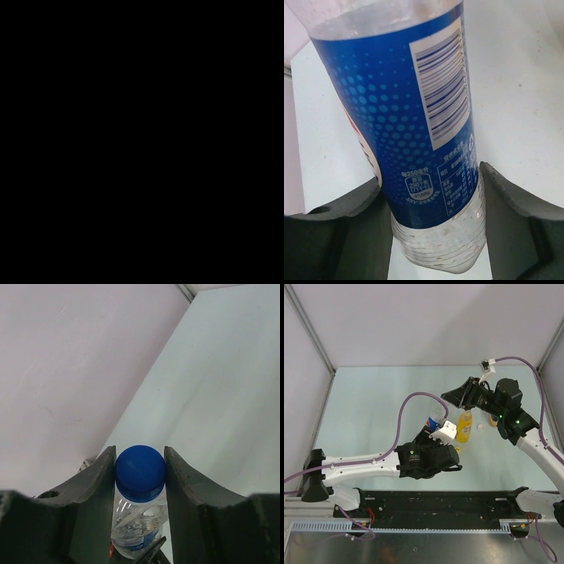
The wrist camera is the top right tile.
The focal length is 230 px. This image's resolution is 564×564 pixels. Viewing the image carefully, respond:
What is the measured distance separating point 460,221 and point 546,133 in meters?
0.258

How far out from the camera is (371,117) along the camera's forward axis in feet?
0.240

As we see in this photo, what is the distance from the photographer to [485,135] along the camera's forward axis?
0.360 m

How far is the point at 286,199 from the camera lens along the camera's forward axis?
63.3 centimetres

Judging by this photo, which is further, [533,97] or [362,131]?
[533,97]

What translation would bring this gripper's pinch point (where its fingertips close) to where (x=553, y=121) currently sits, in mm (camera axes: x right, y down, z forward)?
(170, -45, 156)

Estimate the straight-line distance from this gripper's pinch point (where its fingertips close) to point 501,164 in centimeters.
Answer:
21.8

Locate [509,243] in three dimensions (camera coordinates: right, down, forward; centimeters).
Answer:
(3.2, 3.9, 8.2)

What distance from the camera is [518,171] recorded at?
1.056 ft

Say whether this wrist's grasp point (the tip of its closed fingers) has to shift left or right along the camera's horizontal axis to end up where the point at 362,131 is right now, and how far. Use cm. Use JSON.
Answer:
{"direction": "left", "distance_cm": 3.2}

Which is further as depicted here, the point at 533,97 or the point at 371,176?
the point at 371,176

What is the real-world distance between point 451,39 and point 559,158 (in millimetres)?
292

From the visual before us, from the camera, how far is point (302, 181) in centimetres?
63.1

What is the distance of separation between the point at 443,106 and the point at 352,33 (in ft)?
0.108

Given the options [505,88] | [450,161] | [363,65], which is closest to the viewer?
[363,65]

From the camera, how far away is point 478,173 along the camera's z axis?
117mm

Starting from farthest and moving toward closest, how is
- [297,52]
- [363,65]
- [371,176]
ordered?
[297,52] → [371,176] → [363,65]

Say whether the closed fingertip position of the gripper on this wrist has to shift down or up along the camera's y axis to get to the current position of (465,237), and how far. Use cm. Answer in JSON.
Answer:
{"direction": "down", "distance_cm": 3.1}

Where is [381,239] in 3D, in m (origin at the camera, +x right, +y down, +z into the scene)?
(-0.019, 0.045, 0.105)

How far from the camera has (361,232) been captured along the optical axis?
0.082 metres

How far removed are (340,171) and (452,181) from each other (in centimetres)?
50.3

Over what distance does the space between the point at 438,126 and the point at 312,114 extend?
2.148ft

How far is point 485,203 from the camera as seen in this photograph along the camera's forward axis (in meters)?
0.125

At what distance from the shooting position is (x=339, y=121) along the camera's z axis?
578 millimetres

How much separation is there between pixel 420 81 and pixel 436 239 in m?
0.078

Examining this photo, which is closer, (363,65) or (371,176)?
(363,65)

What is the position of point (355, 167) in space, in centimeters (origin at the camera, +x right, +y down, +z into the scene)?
(-15.0, 6.2, 52.0)
